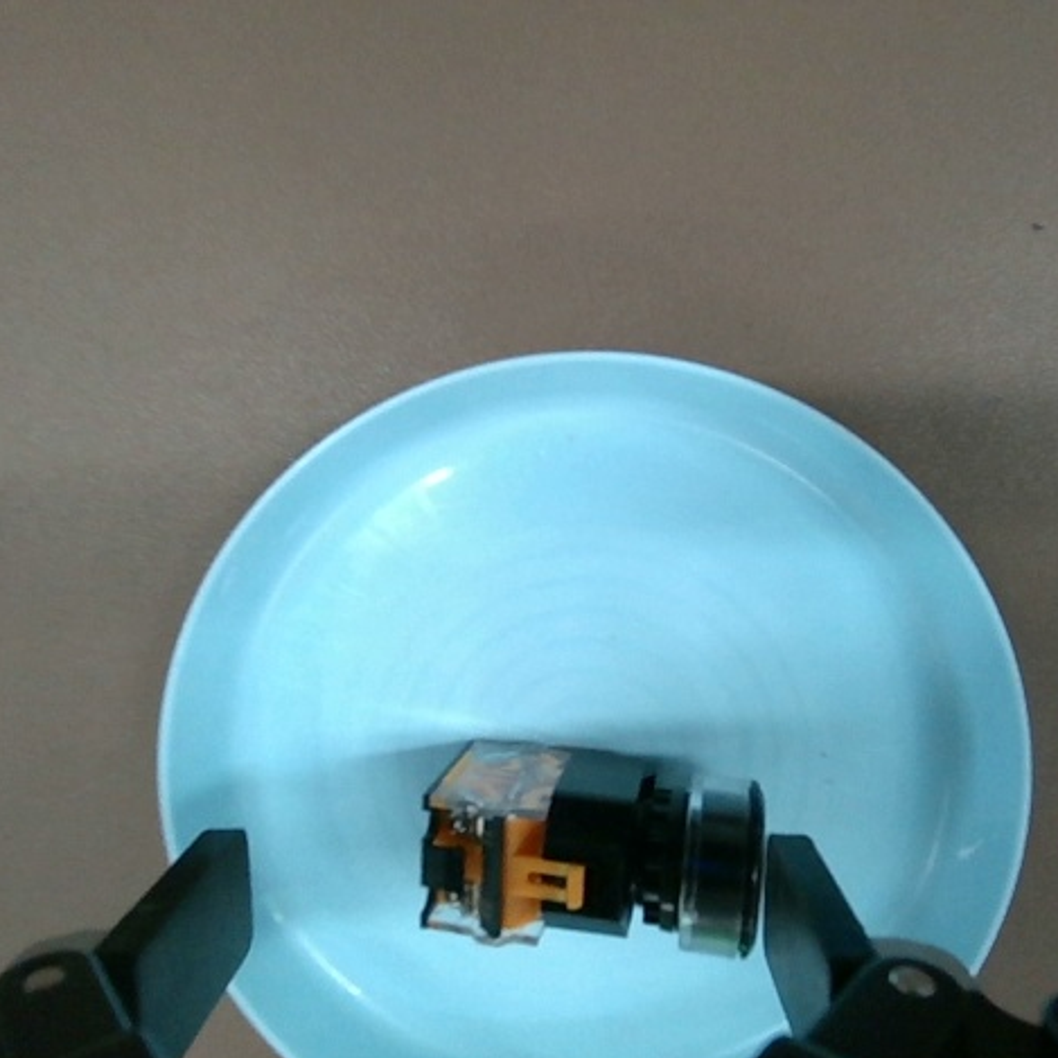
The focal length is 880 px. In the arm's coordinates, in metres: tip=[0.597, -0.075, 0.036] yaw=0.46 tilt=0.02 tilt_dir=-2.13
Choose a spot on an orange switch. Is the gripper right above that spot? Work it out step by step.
Orange switch: pixel (587, 851)
Going straight down, the gripper lands at: (509, 869)
Offset right in the image ~ 0.015 m
Offset up in the image ~ 0.004 m
Image right, in the arm's axes = (cos(yaw), sin(yaw)) = (cos(0.46), sin(0.46)) = (0.896, 0.444)
Image up, in the arm's axes = (-sin(yaw), cos(yaw)) = (-0.444, 0.896)
Move = offset right * image right + offset up * image up = 0.015 * (0.896, 0.444) + 0.004 * (-0.444, 0.896) = (0.012, 0.010) m
Target = tip + move = (0.597, -0.075) + (0.012, 0.010) = (0.609, -0.065) m
Length of the move = sqrt(0.012**2 + 0.010**2) = 0.016 m
Lined up (within 0.02 m)? 0.016 < 0.02, so yes
